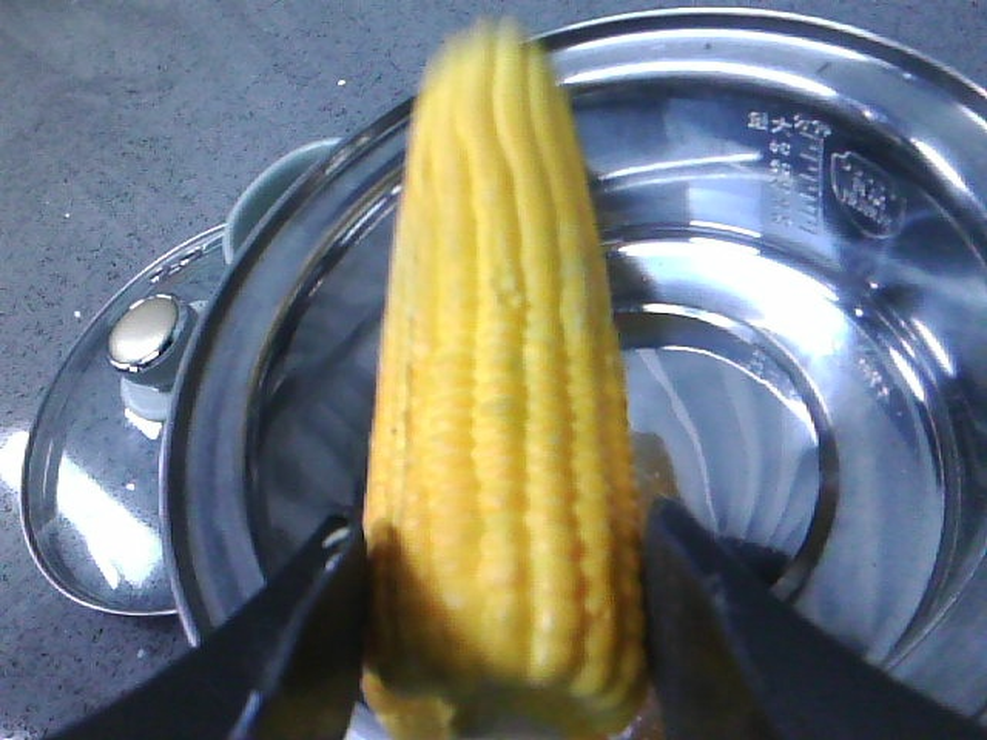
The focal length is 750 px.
The lateral offset of the lid located at (90, 497) from the gripper fingertips is 199 mm to the left.
To point right at the corn located at (501, 515), I need to shift 1 mm to the left and 15 mm up.
The lid located at (90, 497) lies ahead of the gripper tips, along the gripper axis, by 231 mm.
